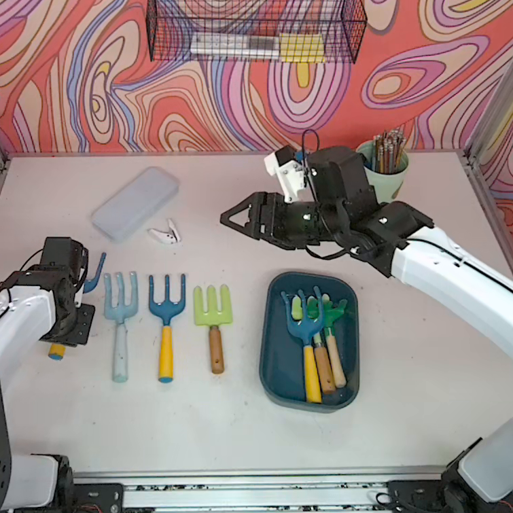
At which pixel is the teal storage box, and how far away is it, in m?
(282, 375), 0.870 m
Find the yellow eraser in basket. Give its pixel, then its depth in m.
(304, 43), 0.926 m
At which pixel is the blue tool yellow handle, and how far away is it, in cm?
(306, 328), 92.6 cm
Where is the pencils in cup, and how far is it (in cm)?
(388, 145), 99.5 cm
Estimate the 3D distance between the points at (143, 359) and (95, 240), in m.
0.293
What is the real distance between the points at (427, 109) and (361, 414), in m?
0.718
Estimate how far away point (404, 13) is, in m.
1.005
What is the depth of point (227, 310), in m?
0.970
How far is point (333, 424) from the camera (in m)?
0.836
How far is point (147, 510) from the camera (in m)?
0.762
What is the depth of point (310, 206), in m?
0.684
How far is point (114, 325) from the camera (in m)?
0.941
